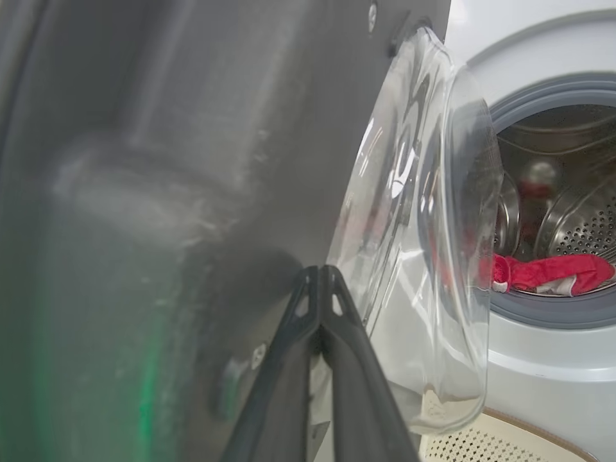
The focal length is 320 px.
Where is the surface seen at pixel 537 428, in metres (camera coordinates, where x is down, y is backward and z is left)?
(0.312, -0.474, -0.360)

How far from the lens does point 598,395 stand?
1.358 feet

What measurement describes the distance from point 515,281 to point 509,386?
0.169m

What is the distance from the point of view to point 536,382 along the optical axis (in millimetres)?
458

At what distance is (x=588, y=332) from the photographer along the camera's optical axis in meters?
0.413

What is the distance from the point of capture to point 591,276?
1.470ft

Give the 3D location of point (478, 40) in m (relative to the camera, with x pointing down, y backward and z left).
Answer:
(-0.221, -0.347, -0.197)

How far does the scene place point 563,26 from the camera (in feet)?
1.031

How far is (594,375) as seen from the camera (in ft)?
1.362

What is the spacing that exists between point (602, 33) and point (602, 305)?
0.344 metres

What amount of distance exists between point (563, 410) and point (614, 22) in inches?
20.38

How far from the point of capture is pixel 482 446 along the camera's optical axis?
518 mm

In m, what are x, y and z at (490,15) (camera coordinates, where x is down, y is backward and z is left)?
(-0.240, -0.330, -0.203)

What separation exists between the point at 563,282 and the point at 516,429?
0.246 metres

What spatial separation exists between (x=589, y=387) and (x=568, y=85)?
409 millimetres

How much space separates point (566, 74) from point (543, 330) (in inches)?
13.68

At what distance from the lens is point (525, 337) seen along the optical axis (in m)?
0.461

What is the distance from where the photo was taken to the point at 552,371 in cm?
44.6
